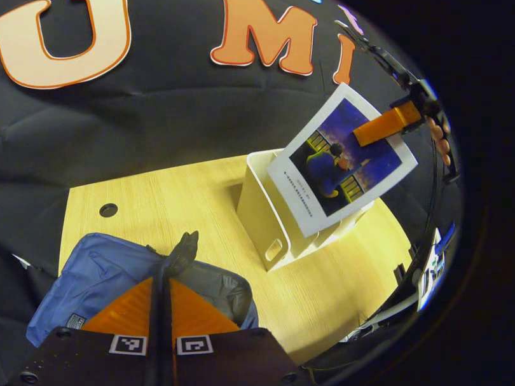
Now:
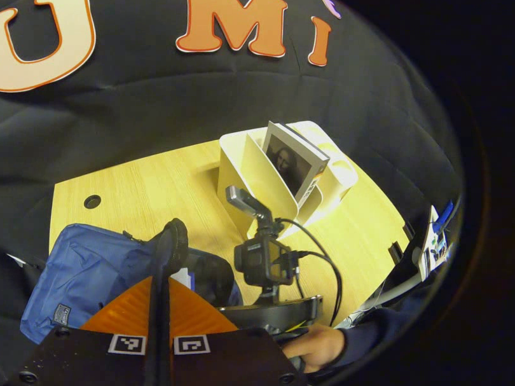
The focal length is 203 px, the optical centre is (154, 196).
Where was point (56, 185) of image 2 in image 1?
[72, 189]
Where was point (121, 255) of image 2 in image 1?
[142, 269]
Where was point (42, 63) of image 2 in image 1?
[72, 61]
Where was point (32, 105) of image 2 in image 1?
[56, 105]
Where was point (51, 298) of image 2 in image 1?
[64, 307]
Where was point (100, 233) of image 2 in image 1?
[122, 245]
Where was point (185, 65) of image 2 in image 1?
[217, 77]
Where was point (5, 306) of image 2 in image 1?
[10, 308]
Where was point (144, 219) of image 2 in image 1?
[161, 231]
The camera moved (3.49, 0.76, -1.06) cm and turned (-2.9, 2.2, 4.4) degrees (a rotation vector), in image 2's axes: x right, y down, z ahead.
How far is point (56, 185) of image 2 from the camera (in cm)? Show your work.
In image 1: (72, 189)
Lens distortion: too large to triangulate
Estimated depth ≈ 68.4 cm
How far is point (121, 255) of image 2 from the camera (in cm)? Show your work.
In image 1: (142, 269)
Lens distortion: too large to triangulate
Estimated depth ≈ 36.1 cm
